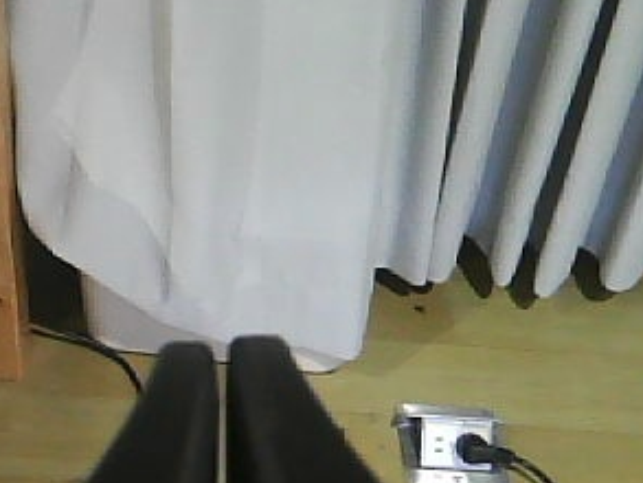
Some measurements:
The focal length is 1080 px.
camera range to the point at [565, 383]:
143.3cm.
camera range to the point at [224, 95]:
111.5cm.
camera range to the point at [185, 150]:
112.6cm.
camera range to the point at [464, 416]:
132.9cm.
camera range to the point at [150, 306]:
122.2cm.
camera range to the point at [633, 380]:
145.0cm.
